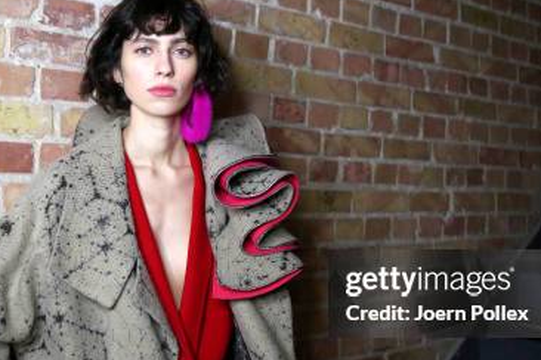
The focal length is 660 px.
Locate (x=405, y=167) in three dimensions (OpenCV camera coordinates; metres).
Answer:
(0.48, -0.04, 2.38)

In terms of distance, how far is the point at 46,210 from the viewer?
1.28 m

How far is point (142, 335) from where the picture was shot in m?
1.27

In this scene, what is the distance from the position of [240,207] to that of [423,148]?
1218 millimetres

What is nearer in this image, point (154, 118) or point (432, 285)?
point (154, 118)

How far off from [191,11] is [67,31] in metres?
0.31

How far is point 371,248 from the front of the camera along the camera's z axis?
225cm

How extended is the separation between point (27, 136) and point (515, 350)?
78.6 inches

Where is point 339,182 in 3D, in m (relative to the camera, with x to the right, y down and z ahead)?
(0.22, 0.01, 2.15)

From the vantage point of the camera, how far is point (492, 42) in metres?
2.72

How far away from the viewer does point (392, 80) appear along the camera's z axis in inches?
91.5

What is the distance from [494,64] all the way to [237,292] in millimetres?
1811

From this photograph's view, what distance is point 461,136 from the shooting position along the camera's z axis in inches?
102

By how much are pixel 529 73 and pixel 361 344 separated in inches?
57.3

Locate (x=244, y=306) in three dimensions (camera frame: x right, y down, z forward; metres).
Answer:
(-0.06, 0.27, 1.41)

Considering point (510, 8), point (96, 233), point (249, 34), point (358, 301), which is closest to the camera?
point (96, 233)

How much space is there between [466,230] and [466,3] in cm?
89

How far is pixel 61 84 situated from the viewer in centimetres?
153

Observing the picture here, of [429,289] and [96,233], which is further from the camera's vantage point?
[429,289]

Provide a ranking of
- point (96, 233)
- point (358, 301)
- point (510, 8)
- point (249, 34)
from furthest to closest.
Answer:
point (510, 8) → point (358, 301) → point (249, 34) → point (96, 233)

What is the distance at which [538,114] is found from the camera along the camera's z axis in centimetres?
295

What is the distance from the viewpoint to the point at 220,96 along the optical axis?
1829 millimetres

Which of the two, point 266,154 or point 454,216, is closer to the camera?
point 266,154
